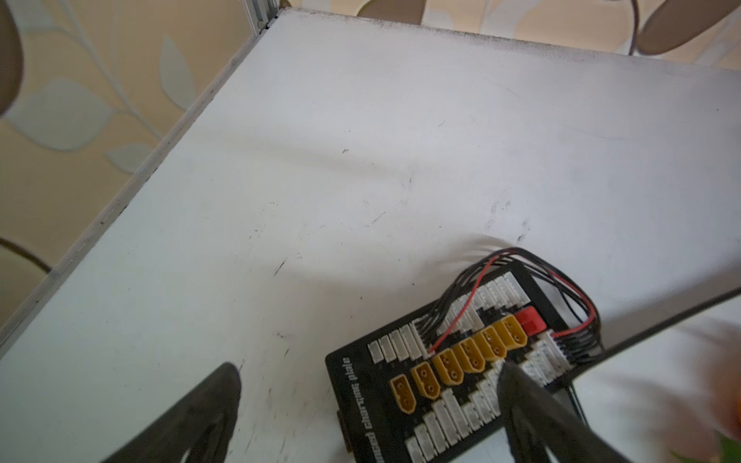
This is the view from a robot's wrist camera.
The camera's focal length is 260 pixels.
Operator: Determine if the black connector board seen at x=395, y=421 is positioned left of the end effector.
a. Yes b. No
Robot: b
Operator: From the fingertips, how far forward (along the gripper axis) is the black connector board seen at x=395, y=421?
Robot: 0.016m
